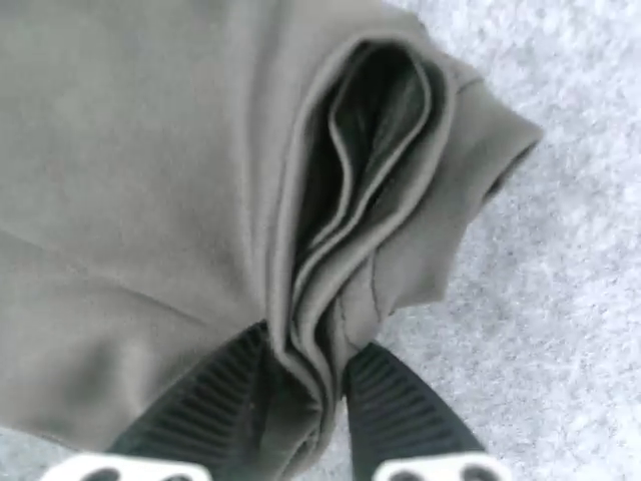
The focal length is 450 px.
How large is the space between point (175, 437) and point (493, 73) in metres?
0.136

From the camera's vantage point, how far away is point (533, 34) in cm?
14.5

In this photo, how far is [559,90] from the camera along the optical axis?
153 mm

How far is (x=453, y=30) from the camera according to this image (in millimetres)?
139

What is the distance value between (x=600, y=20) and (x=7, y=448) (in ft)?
0.791

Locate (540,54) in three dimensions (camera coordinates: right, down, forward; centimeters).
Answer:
(6.9, -6.1, 14.7)

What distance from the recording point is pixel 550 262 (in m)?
0.176

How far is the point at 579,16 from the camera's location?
146 millimetres

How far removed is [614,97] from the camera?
0.519 feet

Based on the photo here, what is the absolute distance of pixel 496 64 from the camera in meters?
0.145

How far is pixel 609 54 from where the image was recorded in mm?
153

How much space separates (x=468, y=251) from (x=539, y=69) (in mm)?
65

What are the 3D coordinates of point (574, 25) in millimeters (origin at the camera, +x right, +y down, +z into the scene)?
(79, -70, 147)

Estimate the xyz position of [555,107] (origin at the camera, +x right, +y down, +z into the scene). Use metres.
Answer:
(0.077, -0.046, 0.155)

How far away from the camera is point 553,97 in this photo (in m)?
0.153
